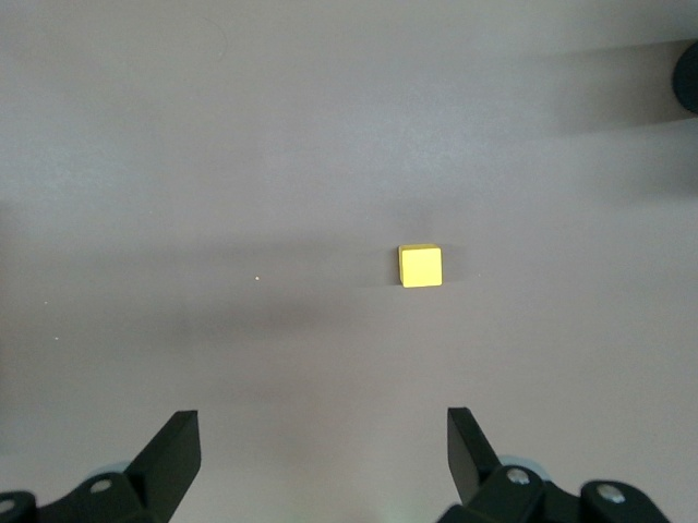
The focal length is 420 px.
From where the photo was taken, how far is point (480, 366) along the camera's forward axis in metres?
0.615

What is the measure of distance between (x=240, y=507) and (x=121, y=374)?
0.921ft

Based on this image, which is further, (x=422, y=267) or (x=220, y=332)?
(x=220, y=332)

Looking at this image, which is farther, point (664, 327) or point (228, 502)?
point (228, 502)

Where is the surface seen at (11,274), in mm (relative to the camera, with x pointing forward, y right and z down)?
(602, -490, 16)

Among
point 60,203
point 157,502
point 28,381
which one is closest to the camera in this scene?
point 157,502

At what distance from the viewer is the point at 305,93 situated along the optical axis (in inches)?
21.69

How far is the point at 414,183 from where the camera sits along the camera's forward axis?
0.570 m

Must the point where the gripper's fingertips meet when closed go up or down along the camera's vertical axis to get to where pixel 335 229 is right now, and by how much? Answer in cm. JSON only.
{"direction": "up", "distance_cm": 10.6}

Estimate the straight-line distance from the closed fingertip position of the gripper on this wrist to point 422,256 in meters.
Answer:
0.397

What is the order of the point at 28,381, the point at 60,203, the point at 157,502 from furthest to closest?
the point at 28,381
the point at 60,203
the point at 157,502

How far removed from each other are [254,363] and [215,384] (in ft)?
0.227

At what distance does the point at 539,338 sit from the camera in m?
0.605

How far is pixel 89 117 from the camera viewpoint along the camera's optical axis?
0.561 meters

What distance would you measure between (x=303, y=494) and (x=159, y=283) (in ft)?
1.289

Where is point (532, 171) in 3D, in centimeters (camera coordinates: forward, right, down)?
(56.3, 24.3, -12.3)

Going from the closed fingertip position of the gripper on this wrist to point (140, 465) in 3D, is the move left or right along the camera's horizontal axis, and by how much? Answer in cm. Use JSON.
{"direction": "left", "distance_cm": 4.7}

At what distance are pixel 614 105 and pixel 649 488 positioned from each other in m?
0.575

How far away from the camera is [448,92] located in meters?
0.547

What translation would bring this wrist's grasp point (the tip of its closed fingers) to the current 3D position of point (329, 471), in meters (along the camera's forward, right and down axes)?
(0.487, -0.023, 0.263)

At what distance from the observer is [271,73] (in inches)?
21.54

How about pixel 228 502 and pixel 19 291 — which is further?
pixel 228 502

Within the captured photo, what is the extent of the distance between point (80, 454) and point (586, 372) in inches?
30.79

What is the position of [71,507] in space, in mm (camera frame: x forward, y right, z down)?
(100, -67, 58)

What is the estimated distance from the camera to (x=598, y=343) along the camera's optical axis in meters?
0.605

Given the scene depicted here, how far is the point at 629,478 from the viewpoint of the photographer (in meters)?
0.643

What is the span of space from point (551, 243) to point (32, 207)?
72.4 cm
